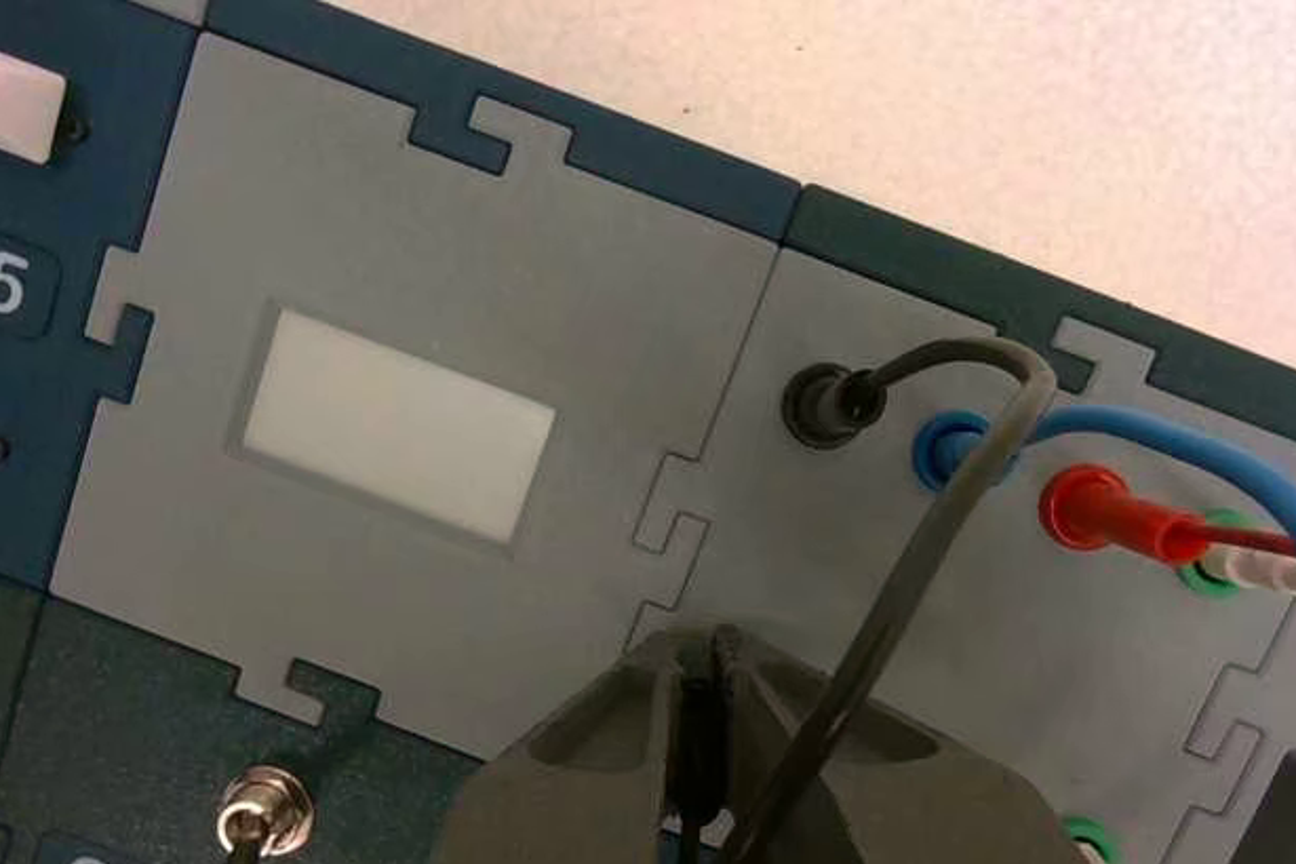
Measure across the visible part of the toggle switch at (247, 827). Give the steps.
Physical size ≈ 1.3 cm
Opposite edges: (221, 799), (274, 856)
Apparent size = √((274 - 221)² + (856 - 799)²) = 78 px
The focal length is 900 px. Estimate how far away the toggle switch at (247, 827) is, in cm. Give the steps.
Depth = focal length × physical size / apparent size = 900 × 1.3 / 78 = 15.0 cm
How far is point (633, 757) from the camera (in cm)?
9.1
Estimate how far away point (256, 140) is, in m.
0.14
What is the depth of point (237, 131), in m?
0.14
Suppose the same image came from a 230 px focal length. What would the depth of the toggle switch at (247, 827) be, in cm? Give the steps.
Depth = focal length × physical size / apparent size = 230 × 1.3 / 78 = 3.8 cm
